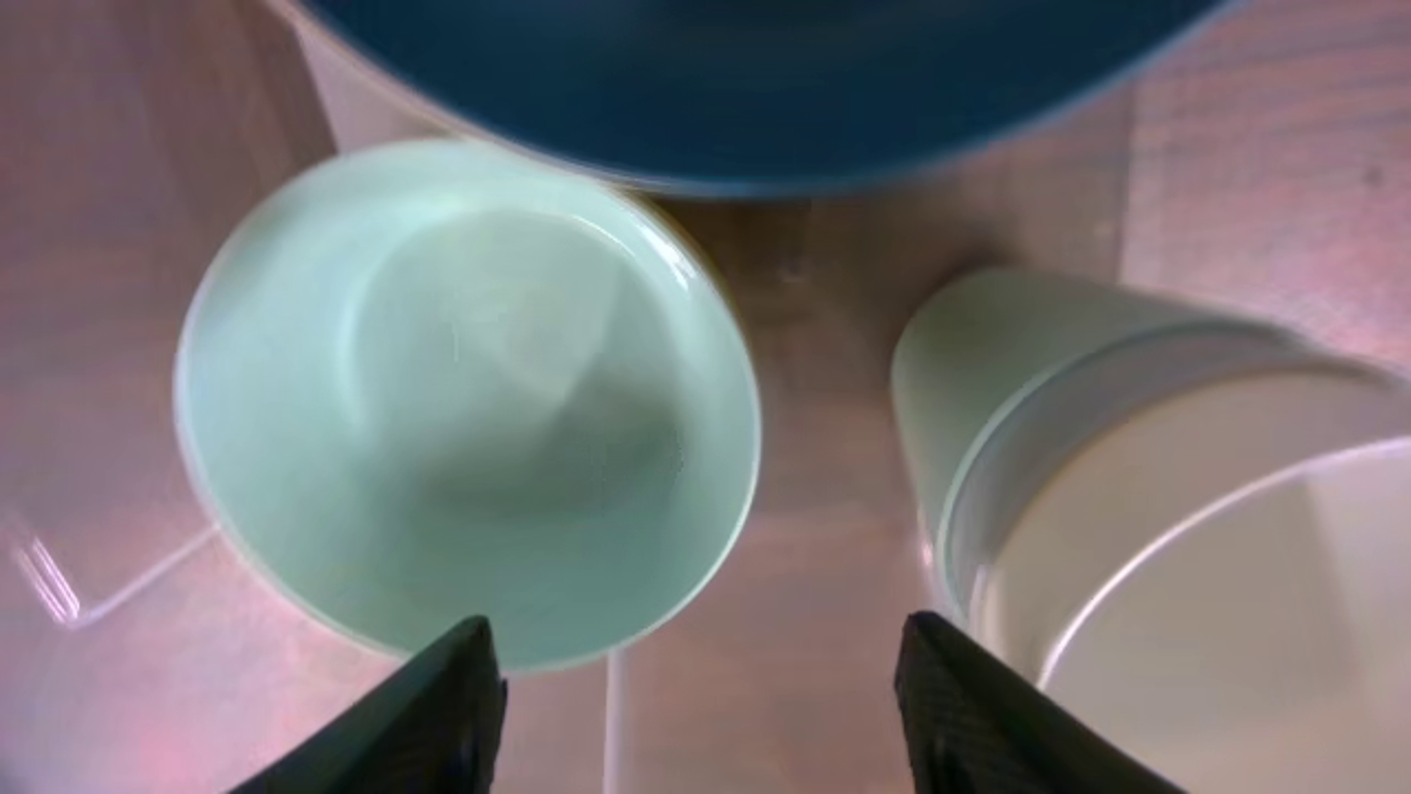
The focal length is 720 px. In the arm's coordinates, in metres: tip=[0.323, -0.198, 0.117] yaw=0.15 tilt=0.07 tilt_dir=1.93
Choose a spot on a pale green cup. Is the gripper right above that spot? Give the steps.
Pale green cup: pixel (468, 398)
Spot straight below the gripper: (711, 369)
Offset right in the image ≈ -0.074 m
Offset up in the image ≈ -0.016 m
Image right, in the arm's axes = (cos(yaw), sin(yaw)) = (cos(0.15), sin(0.15)) = (0.989, 0.149)
Image up, in the arm's axes = (-sin(yaw), cos(yaw)) = (-0.149, 0.989)
Move = offset right * image right + offset up * image up = -0.074 * (0.989, 0.149) + (-0.016) * (-0.149, 0.989) = (-0.071, -0.027) m
New position = tip + move = (0.323, -0.198) + (-0.071, -0.027) = (0.252, -0.225) m
Length of the move = sqrt((-0.071)^2 + (-0.027)^2) = 0.076 m
Lined up (within 0.02 m)? 0.076 >= 0.02, so no
